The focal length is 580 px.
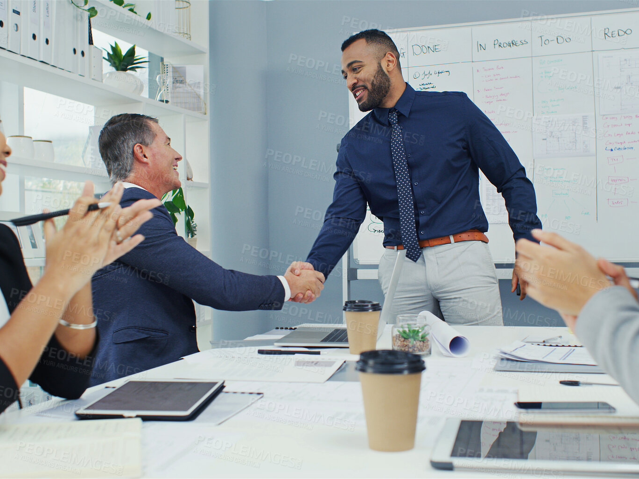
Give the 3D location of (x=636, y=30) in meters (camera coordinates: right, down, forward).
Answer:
(1.58, -1.04, 2.84)

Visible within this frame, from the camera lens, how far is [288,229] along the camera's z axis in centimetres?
374

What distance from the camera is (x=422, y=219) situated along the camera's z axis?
7.11 feet

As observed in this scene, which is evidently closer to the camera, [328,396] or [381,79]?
[328,396]

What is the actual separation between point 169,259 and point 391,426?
108 cm

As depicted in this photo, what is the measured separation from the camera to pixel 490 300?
2.13m

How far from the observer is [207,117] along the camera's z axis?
11.3 ft

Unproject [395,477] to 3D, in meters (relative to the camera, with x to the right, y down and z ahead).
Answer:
(0.08, 0.26, 0.63)

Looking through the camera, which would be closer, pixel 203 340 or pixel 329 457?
pixel 329 457

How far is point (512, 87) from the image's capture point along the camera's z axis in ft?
9.88

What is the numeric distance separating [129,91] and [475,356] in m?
2.29

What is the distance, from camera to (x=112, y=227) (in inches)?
36.7

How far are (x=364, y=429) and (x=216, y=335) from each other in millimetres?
2851

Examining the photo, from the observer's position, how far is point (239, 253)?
3577mm

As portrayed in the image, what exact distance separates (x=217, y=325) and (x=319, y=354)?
7.48ft

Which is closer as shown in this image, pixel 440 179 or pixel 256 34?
pixel 440 179

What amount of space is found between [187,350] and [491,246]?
1906 millimetres

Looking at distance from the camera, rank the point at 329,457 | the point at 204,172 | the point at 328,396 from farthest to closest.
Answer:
the point at 204,172
the point at 328,396
the point at 329,457

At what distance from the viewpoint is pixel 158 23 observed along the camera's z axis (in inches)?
122

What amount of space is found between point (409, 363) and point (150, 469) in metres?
0.32

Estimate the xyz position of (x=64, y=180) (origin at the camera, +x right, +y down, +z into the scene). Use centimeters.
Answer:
(-119, -28, 278)

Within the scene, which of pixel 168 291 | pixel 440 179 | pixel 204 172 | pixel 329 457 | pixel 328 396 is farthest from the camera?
pixel 204 172

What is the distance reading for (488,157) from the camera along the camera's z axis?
224 cm
